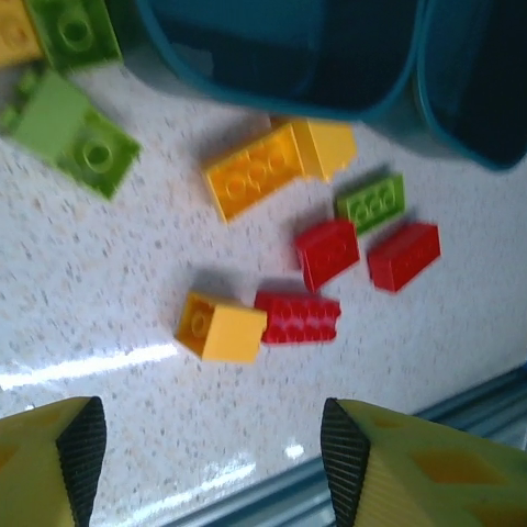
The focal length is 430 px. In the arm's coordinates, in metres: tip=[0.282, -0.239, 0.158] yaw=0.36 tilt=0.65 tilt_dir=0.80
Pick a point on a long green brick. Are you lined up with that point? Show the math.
Long green brick: at (74, 30)
Where the gripper would land if lowered straight down: (48, 280)
Error right in the picture ≈ 0.013 m
Error up in the picture ≈ 0.111 m
Picture right, in the arm's axes = (cos(yaw), sin(yaw)) = (cos(0.36), sin(0.36)) = (0.936, 0.352)
Picture up, in the arm's axes = (-sin(yaw), cos(yaw)) = (-0.352, 0.936)
Move = error right · picture right + error up · picture up = 0.013 · (0.936, 0.352) + 0.111 · (-0.352, 0.936) = (-0.027, 0.108) m
Target = tip + move = (0.282, -0.239) + (-0.027, 0.108) = (0.255, -0.131) m
Length of the move = √((-0.027)² + 0.108²) = 0.111 m
Lined up (within 0.02 m)? 0.111 ≥ 0.02, so no
